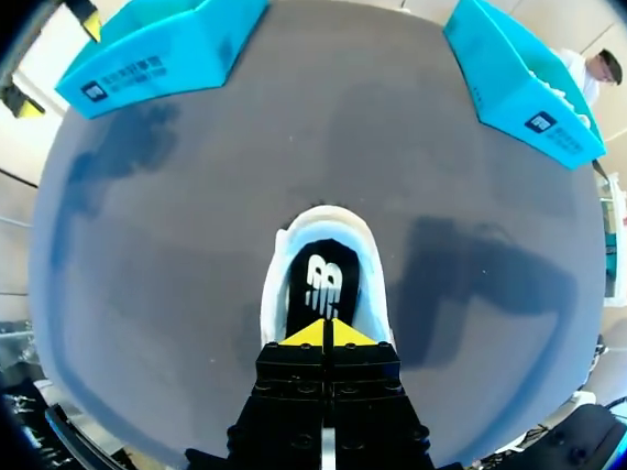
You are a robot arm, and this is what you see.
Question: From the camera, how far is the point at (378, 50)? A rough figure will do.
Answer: roughly 11 inches

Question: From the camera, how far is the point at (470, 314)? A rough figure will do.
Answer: roughly 9 inches

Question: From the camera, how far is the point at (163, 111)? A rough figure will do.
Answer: roughly 10 inches

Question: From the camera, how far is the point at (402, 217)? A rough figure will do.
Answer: roughly 10 inches

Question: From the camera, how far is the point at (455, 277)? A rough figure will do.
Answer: roughly 9 inches

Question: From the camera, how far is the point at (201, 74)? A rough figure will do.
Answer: roughly 9 inches

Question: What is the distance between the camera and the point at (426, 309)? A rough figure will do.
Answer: roughly 9 inches

